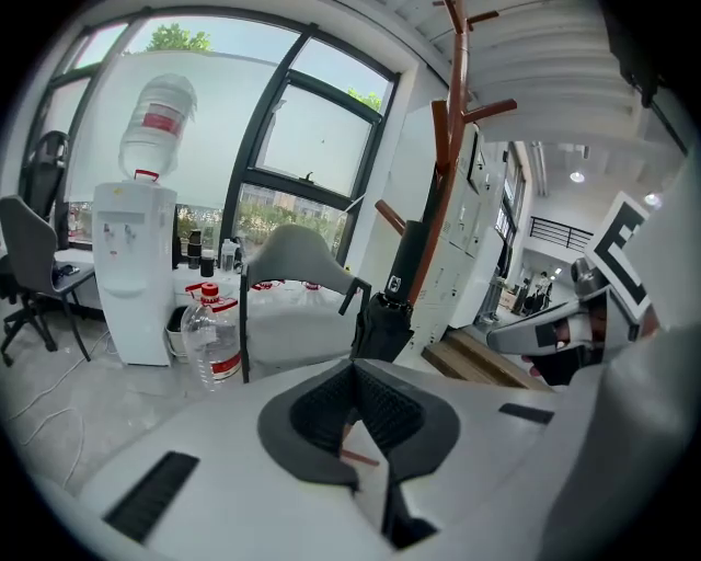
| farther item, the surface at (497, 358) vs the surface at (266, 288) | surface at (497, 358) |
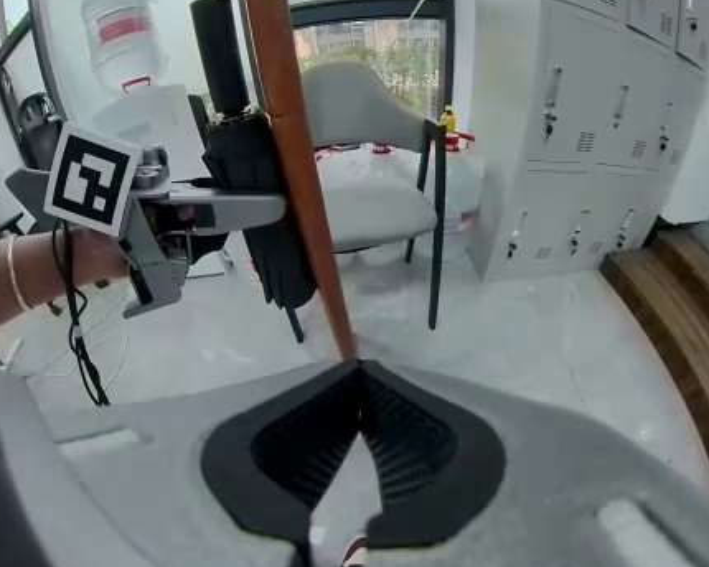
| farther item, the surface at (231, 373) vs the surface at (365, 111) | surface at (231, 373) |
